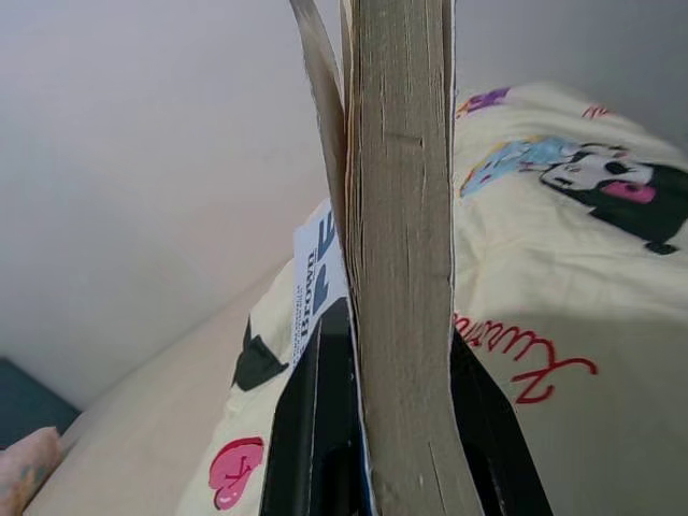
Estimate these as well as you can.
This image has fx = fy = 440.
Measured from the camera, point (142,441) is 86.6 centimeters away.
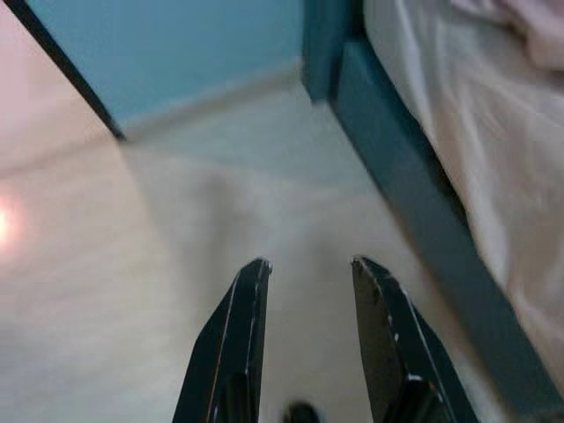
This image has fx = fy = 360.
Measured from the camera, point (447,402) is 6.3 centimeters away.
